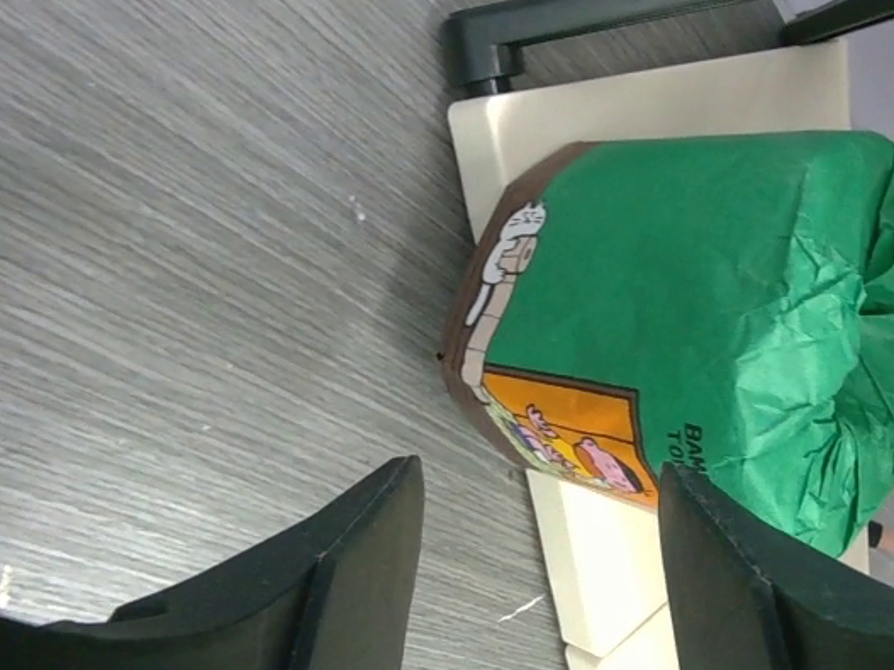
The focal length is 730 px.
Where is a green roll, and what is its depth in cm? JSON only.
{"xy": [696, 304], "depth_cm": 16.8}
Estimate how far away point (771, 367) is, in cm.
15.9
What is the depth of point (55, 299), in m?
0.187
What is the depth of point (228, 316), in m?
0.217
